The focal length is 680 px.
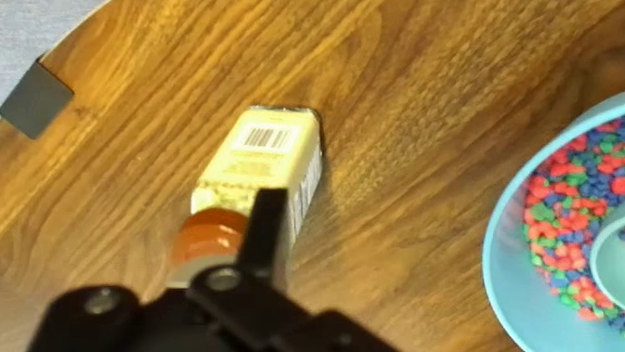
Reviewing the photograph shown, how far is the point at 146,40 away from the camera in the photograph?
1.170 feet

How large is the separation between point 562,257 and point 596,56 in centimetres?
9.9

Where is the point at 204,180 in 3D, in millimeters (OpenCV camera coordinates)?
(-48, 2, 308)

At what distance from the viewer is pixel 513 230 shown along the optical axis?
0.322 meters

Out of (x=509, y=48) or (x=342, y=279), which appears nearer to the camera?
(x=509, y=48)

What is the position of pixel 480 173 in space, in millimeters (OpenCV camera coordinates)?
(89, -2, 356)

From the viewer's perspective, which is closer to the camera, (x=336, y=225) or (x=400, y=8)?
(x=400, y=8)

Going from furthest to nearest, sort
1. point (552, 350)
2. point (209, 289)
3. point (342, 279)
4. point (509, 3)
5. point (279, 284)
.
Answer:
1. point (342, 279)
2. point (552, 350)
3. point (509, 3)
4. point (279, 284)
5. point (209, 289)

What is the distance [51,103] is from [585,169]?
0.289 m

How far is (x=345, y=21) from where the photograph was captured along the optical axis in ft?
1.067

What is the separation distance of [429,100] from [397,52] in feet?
0.100

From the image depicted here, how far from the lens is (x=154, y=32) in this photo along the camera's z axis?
1.157ft

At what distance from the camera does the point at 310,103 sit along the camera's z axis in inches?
14.01

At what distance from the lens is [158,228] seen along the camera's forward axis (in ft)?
1.416

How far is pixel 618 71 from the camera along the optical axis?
308 mm

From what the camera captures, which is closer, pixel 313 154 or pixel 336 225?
pixel 313 154

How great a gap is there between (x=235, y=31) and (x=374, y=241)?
14.6 cm

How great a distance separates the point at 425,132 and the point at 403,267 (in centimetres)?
9.6

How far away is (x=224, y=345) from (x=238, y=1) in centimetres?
25.0

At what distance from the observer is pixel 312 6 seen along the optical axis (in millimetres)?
325

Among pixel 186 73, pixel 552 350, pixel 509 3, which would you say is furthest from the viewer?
pixel 186 73

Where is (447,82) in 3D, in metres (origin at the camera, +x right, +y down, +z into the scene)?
(0.066, -0.046, 0.331)

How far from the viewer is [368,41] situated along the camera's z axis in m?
0.328
